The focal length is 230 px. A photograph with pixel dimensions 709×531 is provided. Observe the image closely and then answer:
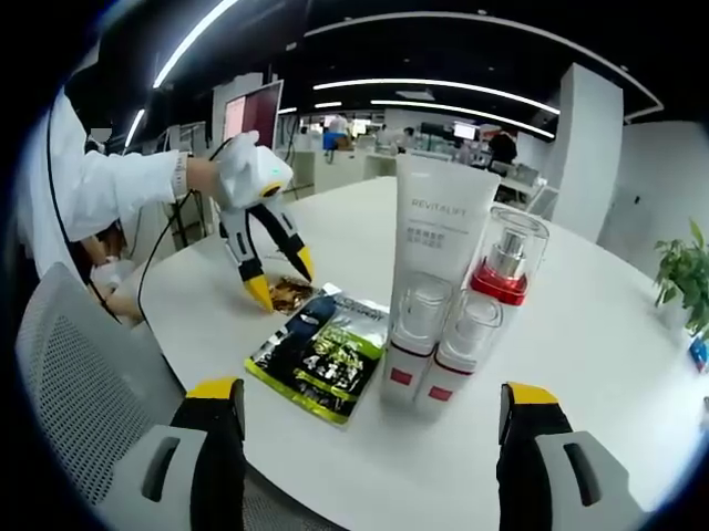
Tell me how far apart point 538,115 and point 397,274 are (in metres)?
5.658

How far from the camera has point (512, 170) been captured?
2.650m

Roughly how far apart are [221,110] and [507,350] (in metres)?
4.810

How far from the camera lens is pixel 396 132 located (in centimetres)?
407.1

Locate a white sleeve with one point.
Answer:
(112, 187)

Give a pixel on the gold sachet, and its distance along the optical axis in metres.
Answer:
(290, 293), 0.305 metres

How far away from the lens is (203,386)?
7.9cm

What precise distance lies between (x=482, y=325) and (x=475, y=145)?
447.7 centimetres

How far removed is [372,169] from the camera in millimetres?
2530

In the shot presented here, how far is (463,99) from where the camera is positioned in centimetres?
353.5

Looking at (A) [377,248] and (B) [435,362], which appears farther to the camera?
(A) [377,248]

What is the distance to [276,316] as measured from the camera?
26.7 cm

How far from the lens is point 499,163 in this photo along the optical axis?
8.722 ft

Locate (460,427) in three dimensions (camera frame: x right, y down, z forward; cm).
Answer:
(8.1, 13.3, 16.4)

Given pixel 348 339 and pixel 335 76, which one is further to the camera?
pixel 335 76

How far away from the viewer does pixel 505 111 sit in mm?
3382

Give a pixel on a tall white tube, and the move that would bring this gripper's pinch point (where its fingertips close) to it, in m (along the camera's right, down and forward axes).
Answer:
(440, 238), offset (0.031, -0.078, 0.006)

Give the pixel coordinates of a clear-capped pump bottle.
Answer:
[504, 271]

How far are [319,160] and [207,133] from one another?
111.16 inches

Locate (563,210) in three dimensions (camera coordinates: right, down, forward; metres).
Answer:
(2.235, -0.760, 1.919)

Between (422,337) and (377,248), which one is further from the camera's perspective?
(377,248)
